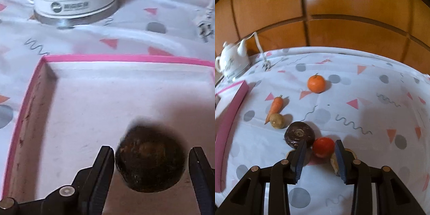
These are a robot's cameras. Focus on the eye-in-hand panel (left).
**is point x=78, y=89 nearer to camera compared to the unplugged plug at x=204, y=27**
Yes.

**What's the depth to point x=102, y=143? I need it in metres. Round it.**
About 0.18 metres.

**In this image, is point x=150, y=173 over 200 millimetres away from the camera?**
No.

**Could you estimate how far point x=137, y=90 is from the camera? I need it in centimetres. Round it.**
About 21 centimetres.

